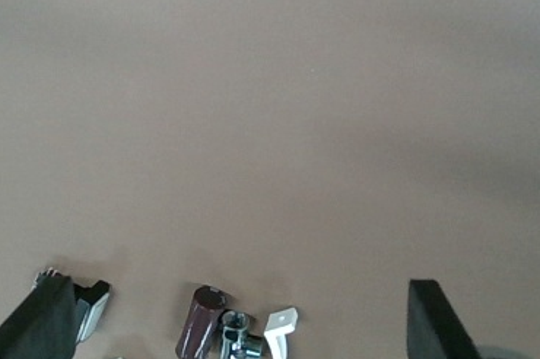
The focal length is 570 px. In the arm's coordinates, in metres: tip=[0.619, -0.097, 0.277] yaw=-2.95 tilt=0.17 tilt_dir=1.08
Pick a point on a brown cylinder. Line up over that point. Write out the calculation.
Brown cylinder: at (207, 302)
Going straight down, the gripper lands at: (300, 98)
Offset right in the picture ≈ -0.079 m
Offset up in the picture ≈ -0.174 m
Picture right, in the arm's axes = (cos(yaw), sin(yaw)) = (cos(-2.95), sin(-2.95)) = (-0.982, -0.190)
Picture up, in the arm's axes = (-sin(yaw), cos(yaw)) = (0.190, -0.982)
Move = offset right × picture right + offset up × picture up = -0.079 × (-0.982, -0.190) + (-0.174) × (0.190, -0.982) = (0.045, 0.186) m
Goal = tip + move = (0.619, -0.097) + (0.045, 0.186) = (0.664, 0.089) m
Distance to move = √(0.045² + 0.186²) = 0.191 m
Lined up to begin with (within 0.02 m)? 0.191 ≥ 0.02, so no
